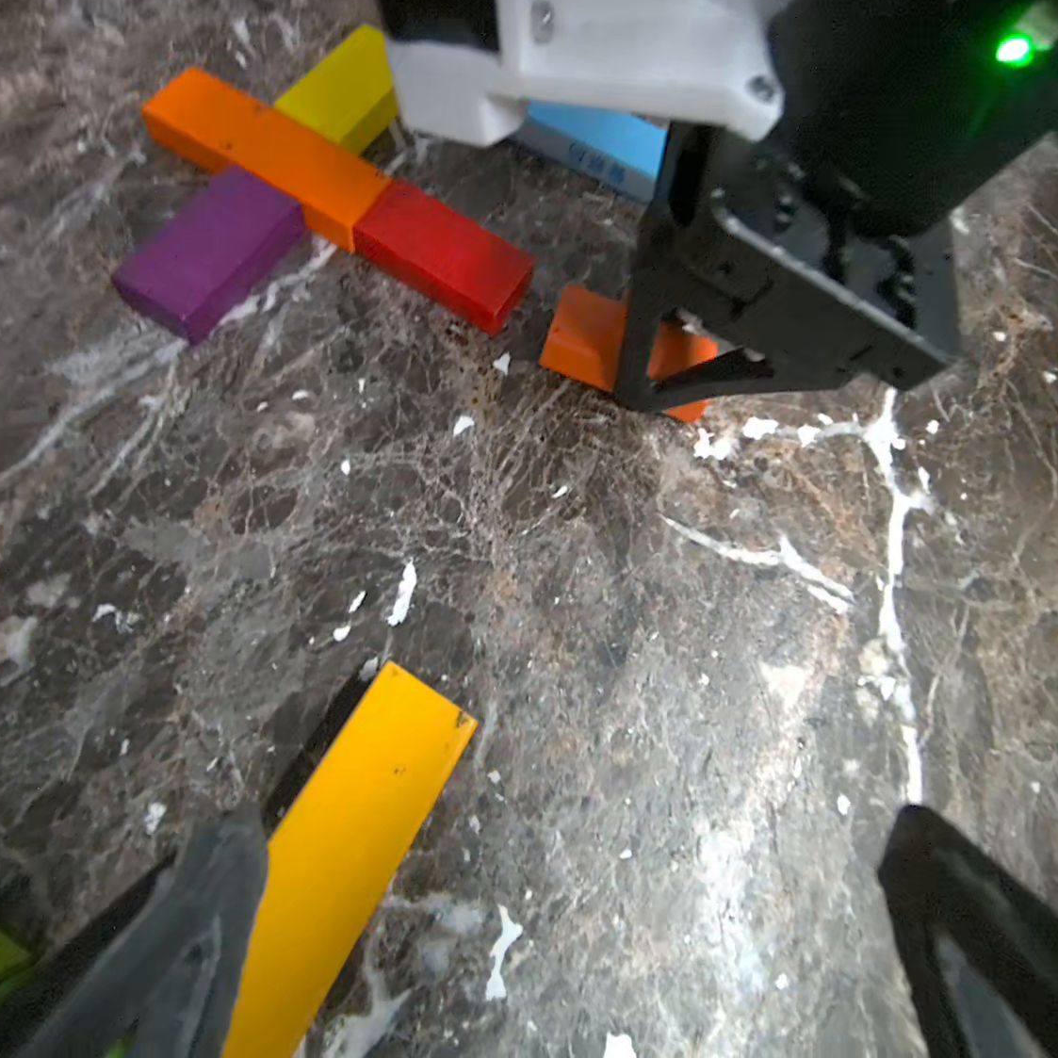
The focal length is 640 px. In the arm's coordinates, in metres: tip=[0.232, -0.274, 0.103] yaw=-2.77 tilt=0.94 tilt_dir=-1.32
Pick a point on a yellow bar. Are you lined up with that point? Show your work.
Yellow bar: at (358, 858)
Spot straight below the gripper: (508, 824)
Error right in the image ≈ -0.037 m
Error up in the image ≈ -0.007 m
Image right, in the arm's axes = (cos(yaw), sin(yaw)) = (cos(-2.77), sin(-2.77)) = (-0.932, -0.363)
Image up, in the arm's axes = (-sin(yaw), cos(yaw)) = (0.363, -0.932)
Move = error right × image right + error up × image up = -0.037 × (-0.932, -0.363) + (-0.007) × (0.363, -0.932) = (0.032, 0.020) m
New position = tip + move = (0.232, -0.274) + (0.032, 0.020) = (0.264, -0.254) m
Distance to move = √(0.032² + 0.020²) = 0.038 m
Lined up (within 0.02 m)? 0.038 ≥ 0.02, so no
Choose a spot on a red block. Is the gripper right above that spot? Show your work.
Red block: at (446, 251)
Spot straight below the gripper: (508, 824)
Error right in the image ≈ -0.030 m
Error up in the image ≈ 0.174 m
Image right, in the arm's axes = (cos(yaw), sin(yaw)) = (cos(-2.77), sin(-2.77)) = (-0.932, -0.363)
Image up, in the arm's axes = (-sin(yaw), cos(yaw)) = (0.363, -0.932)
Move = error right × image right + error up × image up = -0.030 × (-0.932, -0.363) + 0.174 × (0.363, -0.932) = (0.091, -0.151) m
New position = tip + move = (0.232, -0.274) + (0.091, -0.151) = (0.323, -0.425) m
Distance to move = √(0.091² + (-0.151)²) = 0.176 m
Lined up (within 0.02 m)? 0.176 ≥ 0.02, so no
